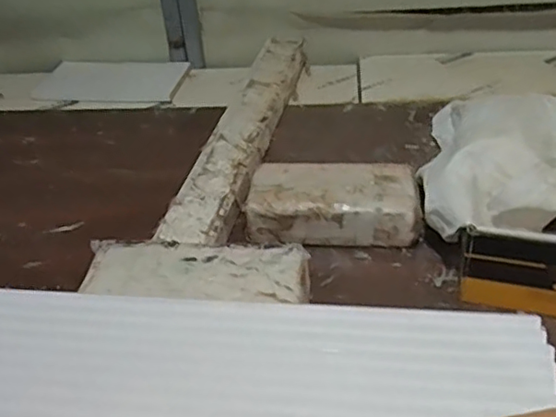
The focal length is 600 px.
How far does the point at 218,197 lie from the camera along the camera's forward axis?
0.79 meters

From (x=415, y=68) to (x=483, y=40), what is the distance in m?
0.15

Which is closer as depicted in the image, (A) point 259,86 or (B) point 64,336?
(B) point 64,336

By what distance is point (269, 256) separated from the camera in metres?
0.59

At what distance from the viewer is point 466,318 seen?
50.6 centimetres

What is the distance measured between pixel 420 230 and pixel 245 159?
277 mm

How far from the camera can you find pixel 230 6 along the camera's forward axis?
1.24m

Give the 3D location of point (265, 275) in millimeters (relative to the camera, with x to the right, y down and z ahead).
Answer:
(-12, 63, 566)

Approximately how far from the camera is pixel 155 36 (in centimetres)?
129.4

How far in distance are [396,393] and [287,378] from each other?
8.4 centimetres

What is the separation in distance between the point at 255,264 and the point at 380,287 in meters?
0.19

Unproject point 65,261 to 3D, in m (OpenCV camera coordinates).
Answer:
(-0.280, 0.070, 0.775)

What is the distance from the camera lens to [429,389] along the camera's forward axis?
45.6 cm

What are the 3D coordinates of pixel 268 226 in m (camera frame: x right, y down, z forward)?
(-0.012, 0.022, 0.744)

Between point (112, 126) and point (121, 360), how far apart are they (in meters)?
0.68

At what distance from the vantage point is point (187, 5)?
126.7 centimetres

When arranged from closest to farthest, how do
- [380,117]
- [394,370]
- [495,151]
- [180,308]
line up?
[394,370] → [180,308] → [495,151] → [380,117]

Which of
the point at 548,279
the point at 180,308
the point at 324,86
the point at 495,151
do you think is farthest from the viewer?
the point at 324,86

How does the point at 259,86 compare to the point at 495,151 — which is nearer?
the point at 495,151

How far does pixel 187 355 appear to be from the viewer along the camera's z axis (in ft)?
1.60

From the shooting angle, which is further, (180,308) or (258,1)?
(258,1)

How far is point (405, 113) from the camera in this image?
3.405 ft

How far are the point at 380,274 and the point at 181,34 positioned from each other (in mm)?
810
